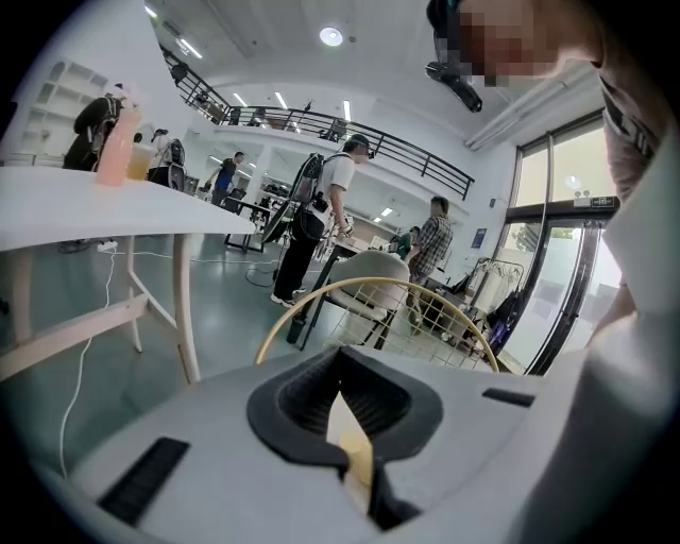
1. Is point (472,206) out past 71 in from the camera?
Yep.
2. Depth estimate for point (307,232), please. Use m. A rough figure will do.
1.24
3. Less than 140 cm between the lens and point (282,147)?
Nope.
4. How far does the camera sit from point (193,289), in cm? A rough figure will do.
105
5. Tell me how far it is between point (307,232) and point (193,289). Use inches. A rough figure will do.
43
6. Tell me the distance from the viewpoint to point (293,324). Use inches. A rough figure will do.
39
